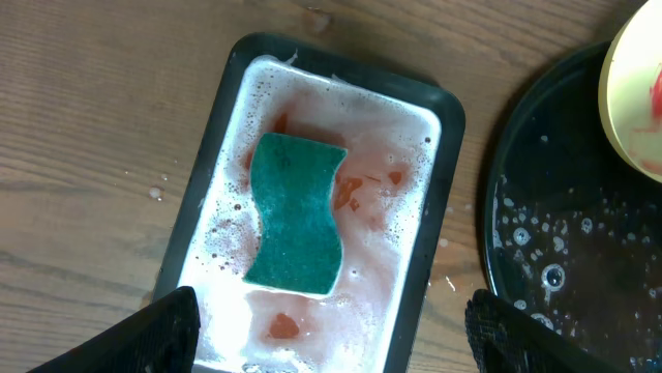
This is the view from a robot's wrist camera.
[request] Which thirds line could the yellow plate at x=631, y=77 reach without crossing the centre of the frame: left or right?
[reply] right
[request] For the quickest grab of the yellow plate at x=631, y=77, should the gripper parked at the right or left edge of the picture be used?
[reply] right
